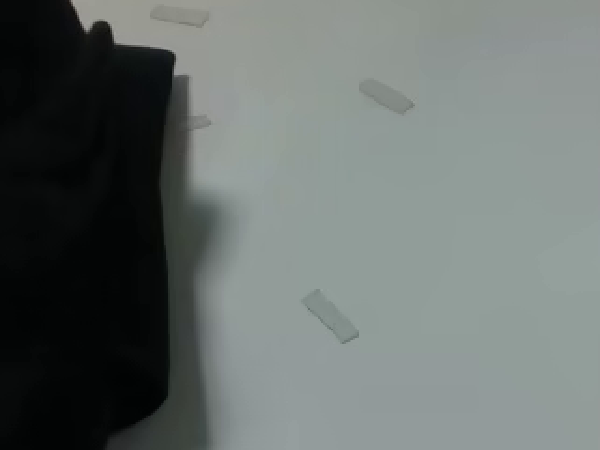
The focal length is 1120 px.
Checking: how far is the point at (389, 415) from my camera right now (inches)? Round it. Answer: 16 in
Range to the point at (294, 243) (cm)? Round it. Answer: 49 cm
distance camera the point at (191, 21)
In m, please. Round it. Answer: 0.61 m
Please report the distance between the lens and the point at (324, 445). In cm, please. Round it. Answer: 41 cm
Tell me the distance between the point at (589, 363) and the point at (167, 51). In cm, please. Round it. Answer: 27 cm
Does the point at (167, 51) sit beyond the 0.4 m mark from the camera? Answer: yes
